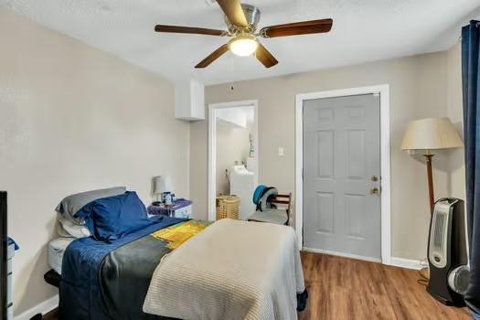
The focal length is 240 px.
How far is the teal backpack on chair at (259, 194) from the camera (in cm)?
320.5
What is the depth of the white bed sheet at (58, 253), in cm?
197.8
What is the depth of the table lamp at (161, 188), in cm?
317.6
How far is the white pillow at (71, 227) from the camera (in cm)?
202.3
